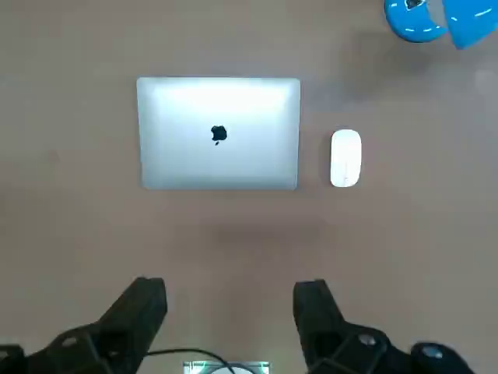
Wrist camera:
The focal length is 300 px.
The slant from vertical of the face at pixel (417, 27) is 84 deg.
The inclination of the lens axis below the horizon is 78 deg.
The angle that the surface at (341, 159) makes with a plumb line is 88 deg.
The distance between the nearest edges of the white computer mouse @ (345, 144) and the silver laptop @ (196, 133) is 61 millimeters.
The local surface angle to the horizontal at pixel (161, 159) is 3 deg.
